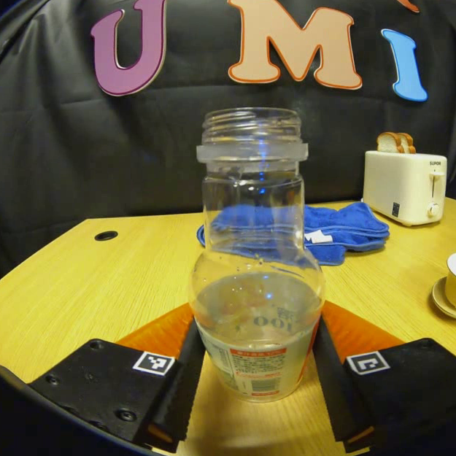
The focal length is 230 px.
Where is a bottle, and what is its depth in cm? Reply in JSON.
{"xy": [257, 278], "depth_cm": 8.3}
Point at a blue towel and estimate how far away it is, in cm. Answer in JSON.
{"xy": [344, 228], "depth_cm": 35.1}
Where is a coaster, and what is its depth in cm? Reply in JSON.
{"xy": [438, 296], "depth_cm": 16.2}
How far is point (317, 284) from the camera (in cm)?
9.3
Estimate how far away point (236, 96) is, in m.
0.447
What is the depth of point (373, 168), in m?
0.506
